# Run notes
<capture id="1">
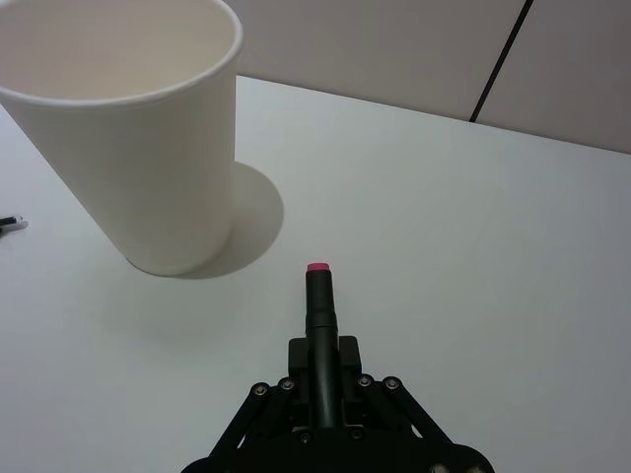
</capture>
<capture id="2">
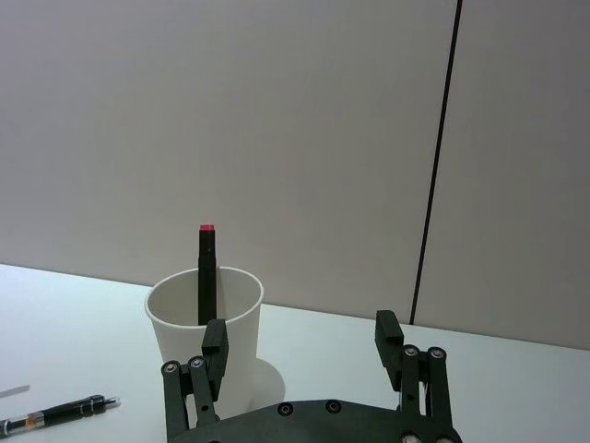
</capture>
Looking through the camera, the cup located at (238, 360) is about 268 millimeters away.
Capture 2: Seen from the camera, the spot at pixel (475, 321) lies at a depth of 408 millimeters.
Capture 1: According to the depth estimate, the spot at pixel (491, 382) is 195 millimeters from the camera.
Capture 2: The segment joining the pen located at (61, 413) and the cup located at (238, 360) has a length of 164 millimeters.
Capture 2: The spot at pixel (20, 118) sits 464 millimeters from the camera.
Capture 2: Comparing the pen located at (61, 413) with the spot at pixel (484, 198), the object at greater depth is the spot at pixel (484, 198).
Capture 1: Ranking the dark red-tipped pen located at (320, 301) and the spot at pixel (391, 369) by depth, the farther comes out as the spot at pixel (391, 369).
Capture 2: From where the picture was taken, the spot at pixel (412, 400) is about 128 millimeters away.
